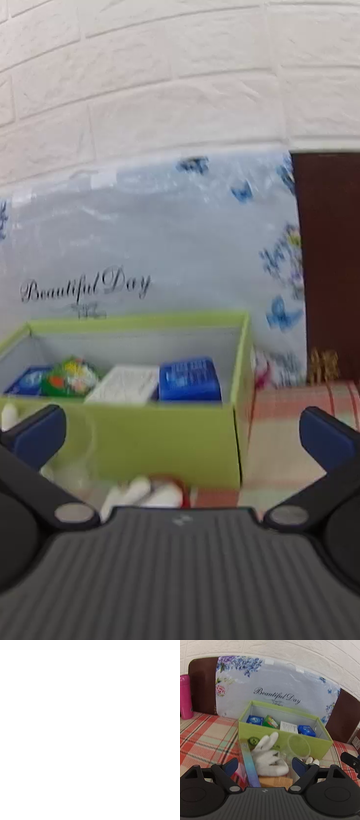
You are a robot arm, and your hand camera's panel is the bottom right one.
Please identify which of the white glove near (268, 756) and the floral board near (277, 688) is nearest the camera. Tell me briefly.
Pretty sure it's the white glove.

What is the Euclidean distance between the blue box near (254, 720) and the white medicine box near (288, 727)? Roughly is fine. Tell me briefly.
Straight line: 123 mm.

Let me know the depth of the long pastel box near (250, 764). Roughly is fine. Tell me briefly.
About 209 mm.

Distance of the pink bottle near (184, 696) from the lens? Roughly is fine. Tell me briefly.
It's about 290 mm away.

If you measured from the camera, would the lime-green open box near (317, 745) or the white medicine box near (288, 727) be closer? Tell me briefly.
The lime-green open box is the nearer one.

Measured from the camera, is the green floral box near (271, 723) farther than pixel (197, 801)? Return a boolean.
true

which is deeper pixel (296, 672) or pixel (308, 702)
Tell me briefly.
Pixel (308, 702) lies farther out.

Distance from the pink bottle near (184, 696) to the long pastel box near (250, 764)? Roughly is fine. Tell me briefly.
approx 375 mm

